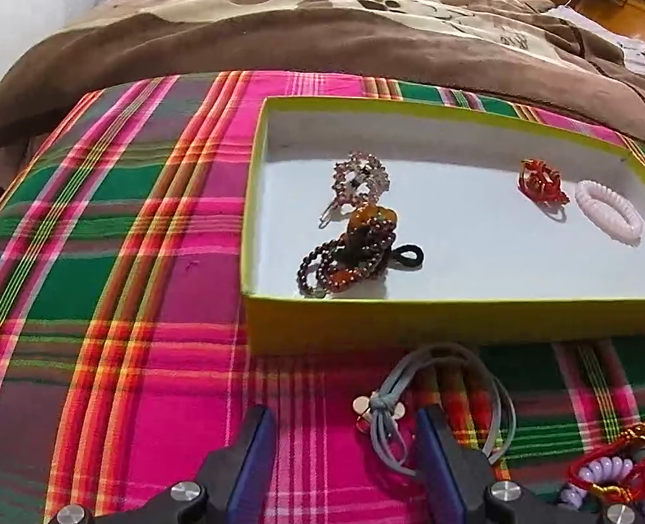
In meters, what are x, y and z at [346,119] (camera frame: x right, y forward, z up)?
(0.013, 0.230, 0.086)

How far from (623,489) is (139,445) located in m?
0.17

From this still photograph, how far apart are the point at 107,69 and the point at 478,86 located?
61.4cm

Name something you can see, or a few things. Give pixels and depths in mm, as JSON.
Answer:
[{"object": "yellow-green box", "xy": [484, 323], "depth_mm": 130}, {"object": "plaid cloth", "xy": [94, 313], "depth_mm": 148}]

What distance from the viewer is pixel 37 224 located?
0.18 meters

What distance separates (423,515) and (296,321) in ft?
0.24

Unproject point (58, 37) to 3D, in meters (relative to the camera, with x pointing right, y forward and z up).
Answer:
(-0.520, 0.564, 0.459)

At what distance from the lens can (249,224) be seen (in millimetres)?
146

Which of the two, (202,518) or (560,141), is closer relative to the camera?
(202,518)

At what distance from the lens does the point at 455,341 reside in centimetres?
13.8

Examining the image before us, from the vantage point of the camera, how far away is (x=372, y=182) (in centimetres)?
20.8

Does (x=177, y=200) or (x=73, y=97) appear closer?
(x=177, y=200)

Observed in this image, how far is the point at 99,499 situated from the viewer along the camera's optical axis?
0.10m

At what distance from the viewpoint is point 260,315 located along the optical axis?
121 mm

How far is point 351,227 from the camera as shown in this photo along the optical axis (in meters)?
0.17

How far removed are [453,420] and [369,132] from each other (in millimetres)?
174

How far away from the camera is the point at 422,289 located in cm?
16.5
